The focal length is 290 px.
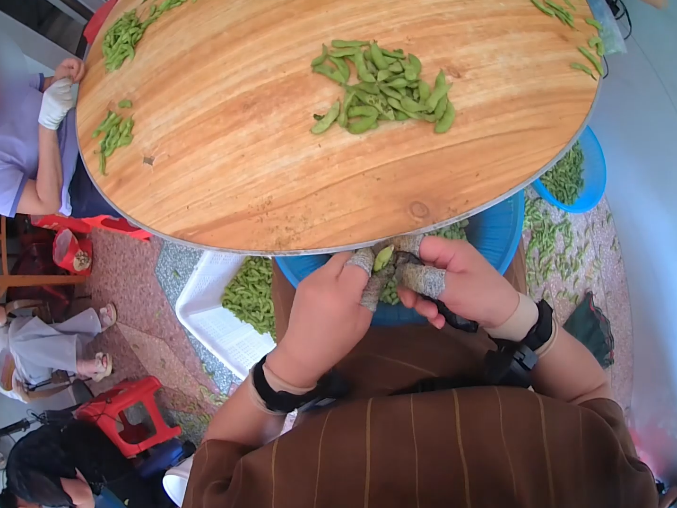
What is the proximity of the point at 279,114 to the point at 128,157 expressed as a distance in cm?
25.7

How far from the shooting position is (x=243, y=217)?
313mm

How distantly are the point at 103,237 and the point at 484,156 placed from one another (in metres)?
1.798

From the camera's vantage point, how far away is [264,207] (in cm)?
31.0

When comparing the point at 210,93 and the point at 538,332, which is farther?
the point at 210,93

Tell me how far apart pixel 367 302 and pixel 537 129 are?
0.284m

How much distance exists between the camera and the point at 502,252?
40.1cm

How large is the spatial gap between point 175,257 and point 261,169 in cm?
110.2

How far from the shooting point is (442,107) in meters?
0.269

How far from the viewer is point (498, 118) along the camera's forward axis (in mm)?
271

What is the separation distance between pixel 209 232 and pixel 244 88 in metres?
0.190

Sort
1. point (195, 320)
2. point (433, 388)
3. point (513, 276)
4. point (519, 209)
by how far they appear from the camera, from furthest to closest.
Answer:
point (195, 320)
point (513, 276)
point (519, 209)
point (433, 388)

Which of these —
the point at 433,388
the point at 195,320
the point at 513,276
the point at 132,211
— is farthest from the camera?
the point at 195,320

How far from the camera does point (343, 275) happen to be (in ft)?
0.831

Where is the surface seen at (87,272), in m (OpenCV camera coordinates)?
(-1.506, 0.146, 1.271)

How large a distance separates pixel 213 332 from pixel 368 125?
822 millimetres

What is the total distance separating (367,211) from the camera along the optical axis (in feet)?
0.961

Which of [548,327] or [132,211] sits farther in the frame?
[132,211]

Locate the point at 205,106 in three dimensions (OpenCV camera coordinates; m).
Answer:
(-0.177, -0.194, 0.322)

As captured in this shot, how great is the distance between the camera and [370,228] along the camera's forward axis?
292mm

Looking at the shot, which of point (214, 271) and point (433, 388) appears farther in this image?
point (214, 271)

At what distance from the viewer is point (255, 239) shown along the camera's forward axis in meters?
0.312

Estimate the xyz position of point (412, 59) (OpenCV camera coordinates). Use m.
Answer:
(0.089, -0.226, 0.277)
